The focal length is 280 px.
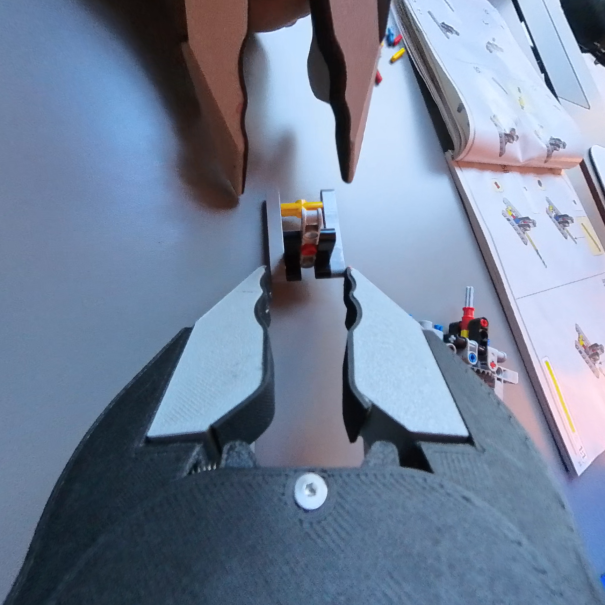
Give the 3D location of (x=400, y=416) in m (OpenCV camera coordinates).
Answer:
(0.023, 0.027, 0.066)

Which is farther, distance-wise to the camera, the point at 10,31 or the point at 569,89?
the point at 569,89

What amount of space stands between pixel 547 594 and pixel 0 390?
16.0cm

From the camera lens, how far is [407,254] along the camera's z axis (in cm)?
19.9

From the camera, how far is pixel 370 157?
21.0cm

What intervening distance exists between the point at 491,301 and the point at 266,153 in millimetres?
202

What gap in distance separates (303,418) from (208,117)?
5.99 inches

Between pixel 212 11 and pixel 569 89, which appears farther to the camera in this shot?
pixel 569 89

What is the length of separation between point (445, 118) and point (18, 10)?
28.5 cm

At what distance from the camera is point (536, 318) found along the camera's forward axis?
8.98 inches

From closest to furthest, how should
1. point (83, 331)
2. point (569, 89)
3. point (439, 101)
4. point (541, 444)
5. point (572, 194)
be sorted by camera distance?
point (83, 331), point (541, 444), point (439, 101), point (572, 194), point (569, 89)

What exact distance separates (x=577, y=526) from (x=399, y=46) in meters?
0.42

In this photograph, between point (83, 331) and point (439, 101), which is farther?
point (439, 101)

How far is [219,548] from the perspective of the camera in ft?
0.14

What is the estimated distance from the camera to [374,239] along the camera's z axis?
19.1 centimetres

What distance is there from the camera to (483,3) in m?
0.35

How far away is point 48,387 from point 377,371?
12.5 centimetres

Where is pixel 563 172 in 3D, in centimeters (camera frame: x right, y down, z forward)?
(30.0, -15.0, 31.2)

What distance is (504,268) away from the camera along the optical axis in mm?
227

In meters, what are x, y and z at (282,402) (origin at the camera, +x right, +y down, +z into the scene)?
(-0.010, 0.050, 0.143)

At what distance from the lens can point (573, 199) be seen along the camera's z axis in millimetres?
303

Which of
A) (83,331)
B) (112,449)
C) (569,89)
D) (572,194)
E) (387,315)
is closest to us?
(112,449)

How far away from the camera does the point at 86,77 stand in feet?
0.48
